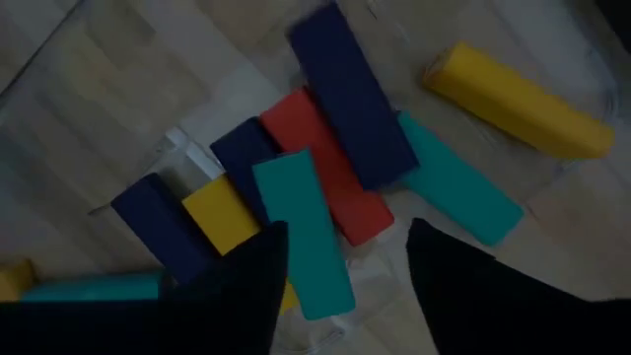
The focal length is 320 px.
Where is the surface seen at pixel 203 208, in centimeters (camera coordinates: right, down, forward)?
(-5.4, 1.4, 14.8)

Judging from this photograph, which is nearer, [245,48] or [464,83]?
[464,83]

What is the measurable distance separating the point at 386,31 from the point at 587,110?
0.331 ft

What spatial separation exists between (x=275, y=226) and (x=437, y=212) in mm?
95

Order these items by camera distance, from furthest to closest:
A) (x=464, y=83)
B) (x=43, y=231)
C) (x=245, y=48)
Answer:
(x=43, y=231) → (x=245, y=48) → (x=464, y=83)

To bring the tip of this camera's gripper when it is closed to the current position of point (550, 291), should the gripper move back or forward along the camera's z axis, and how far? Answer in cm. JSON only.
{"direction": "back", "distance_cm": 4.9}

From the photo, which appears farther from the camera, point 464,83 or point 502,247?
point 502,247

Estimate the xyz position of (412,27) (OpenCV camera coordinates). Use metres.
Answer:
(0.042, -0.068, 0.143)

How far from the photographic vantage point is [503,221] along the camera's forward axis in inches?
5.62

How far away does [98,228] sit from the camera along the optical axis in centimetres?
17.3

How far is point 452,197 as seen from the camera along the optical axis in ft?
0.46

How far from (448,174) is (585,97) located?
7.6 centimetres

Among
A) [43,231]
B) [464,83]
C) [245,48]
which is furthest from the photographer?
[43,231]

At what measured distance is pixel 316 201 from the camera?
129 mm

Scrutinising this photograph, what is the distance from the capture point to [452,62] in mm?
122

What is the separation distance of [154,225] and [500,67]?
16.6 cm

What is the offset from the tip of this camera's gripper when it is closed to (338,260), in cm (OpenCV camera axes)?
(-0.2, 1.6, 2.7)

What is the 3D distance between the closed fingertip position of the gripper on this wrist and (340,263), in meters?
0.03

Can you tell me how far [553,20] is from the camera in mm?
140

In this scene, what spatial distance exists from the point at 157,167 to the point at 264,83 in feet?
0.23

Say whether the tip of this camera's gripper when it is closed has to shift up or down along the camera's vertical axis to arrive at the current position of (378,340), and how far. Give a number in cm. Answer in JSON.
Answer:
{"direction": "down", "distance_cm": 7.4}

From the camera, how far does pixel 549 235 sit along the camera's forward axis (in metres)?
0.16

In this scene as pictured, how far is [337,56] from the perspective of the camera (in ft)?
0.41

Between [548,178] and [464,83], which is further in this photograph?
[548,178]

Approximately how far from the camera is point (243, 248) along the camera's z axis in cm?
8.3

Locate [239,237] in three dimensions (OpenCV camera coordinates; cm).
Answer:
(-3.7, 2.7, 15.0)

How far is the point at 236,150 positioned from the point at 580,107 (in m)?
0.16
